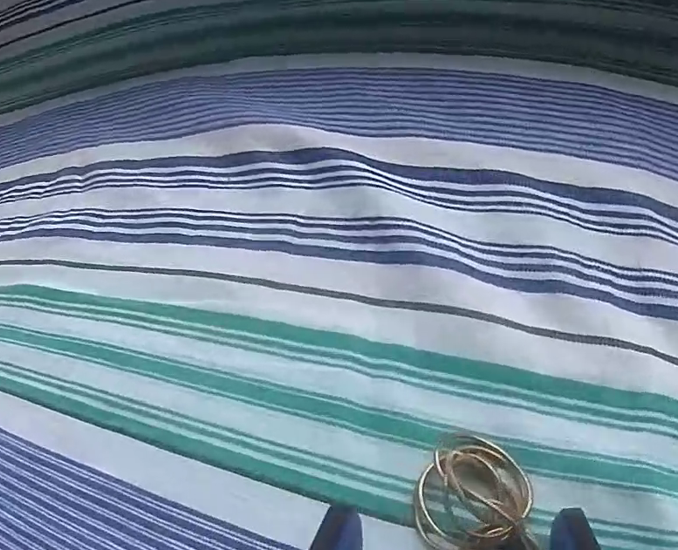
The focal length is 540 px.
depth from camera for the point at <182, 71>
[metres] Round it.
approximately 0.29 metres
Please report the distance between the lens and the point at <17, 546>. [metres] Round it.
approximately 0.15 metres
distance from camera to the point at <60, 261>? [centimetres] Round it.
approximately 22 centimetres
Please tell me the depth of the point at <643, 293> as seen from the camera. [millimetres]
approximately 138 millimetres
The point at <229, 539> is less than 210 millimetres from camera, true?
yes
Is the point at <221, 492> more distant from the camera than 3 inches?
yes
